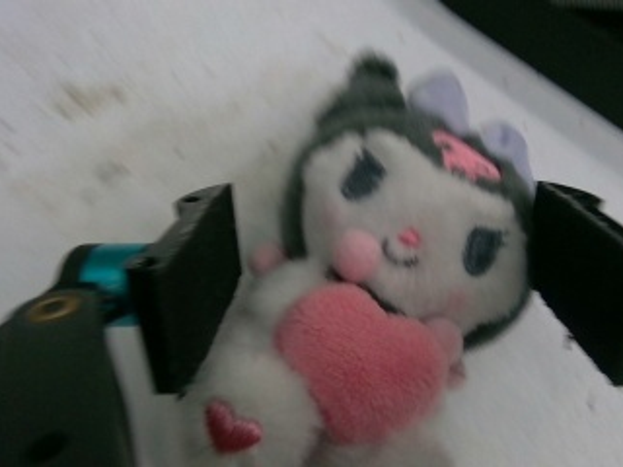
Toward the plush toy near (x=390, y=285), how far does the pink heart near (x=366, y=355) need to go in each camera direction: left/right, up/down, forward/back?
0.2 inches to the right / 0.5 inches up / 0.0 inches forward
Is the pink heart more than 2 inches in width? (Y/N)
N
